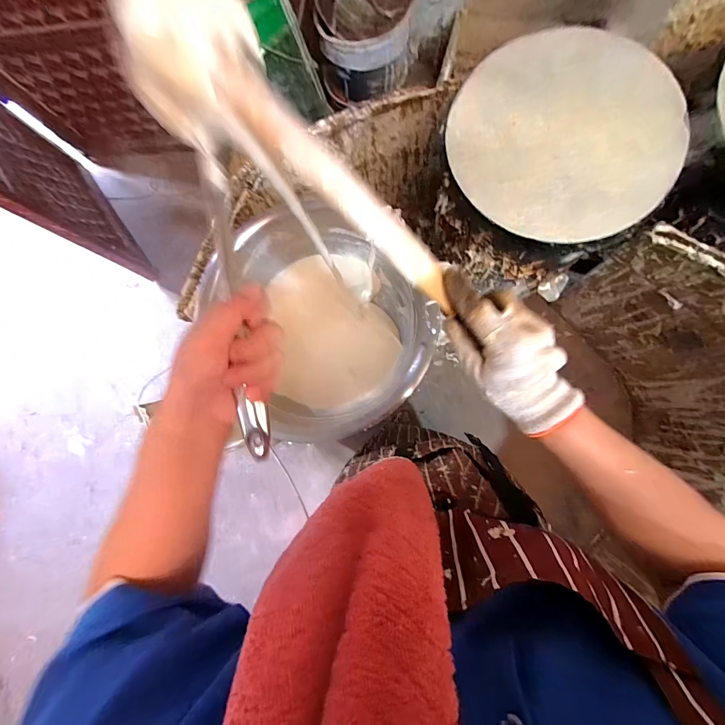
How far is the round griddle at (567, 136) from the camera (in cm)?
60.0
